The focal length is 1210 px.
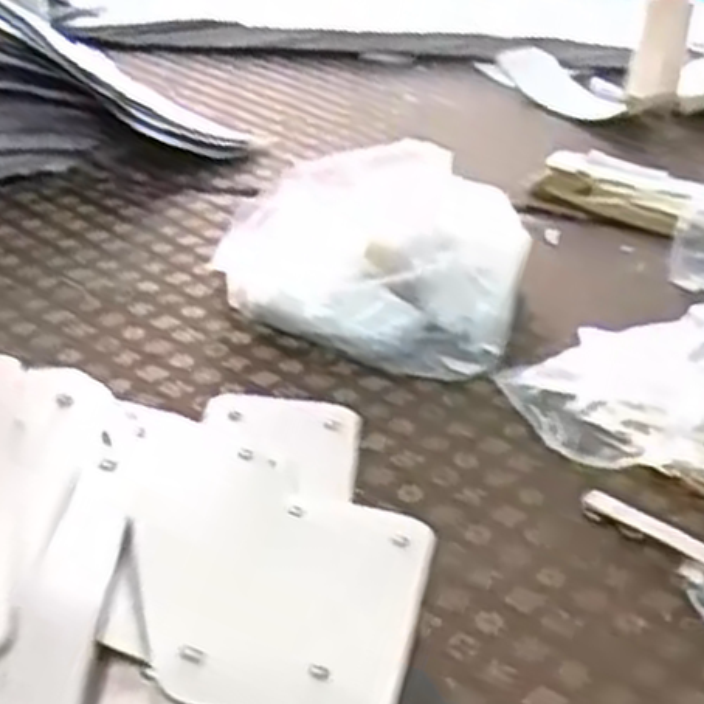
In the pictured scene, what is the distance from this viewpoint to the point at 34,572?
26.09 inches

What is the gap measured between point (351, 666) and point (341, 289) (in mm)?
431

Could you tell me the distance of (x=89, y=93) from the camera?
136.7 centimetres

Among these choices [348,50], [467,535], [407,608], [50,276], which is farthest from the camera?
[348,50]

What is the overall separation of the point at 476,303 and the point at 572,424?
0.182 metres

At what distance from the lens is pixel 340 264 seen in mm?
1070

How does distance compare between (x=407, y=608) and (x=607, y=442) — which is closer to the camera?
(x=407, y=608)

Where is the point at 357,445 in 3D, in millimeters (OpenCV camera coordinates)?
(4, 73, 936)

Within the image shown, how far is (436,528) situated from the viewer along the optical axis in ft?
2.817

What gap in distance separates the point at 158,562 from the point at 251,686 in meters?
0.103

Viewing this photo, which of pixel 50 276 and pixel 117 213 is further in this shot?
pixel 117 213

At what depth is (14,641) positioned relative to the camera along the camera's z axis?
0.616 m

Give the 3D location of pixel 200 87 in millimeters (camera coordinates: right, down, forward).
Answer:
(-213, -375, 1734)

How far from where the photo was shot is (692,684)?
731 millimetres

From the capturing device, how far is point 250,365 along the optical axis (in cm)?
104.7

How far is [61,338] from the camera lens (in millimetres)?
1071

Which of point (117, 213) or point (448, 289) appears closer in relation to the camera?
point (448, 289)

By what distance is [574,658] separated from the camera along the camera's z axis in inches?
29.50

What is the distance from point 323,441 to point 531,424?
0.583 ft

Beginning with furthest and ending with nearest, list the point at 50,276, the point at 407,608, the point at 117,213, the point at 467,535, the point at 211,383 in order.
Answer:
the point at 117,213, the point at 50,276, the point at 211,383, the point at 467,535, the point at 407,608

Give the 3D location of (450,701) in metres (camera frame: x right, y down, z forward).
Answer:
(0.058, 0.204, 0.703)

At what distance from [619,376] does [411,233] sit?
233 millimetres

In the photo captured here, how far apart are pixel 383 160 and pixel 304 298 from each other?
18.7cm
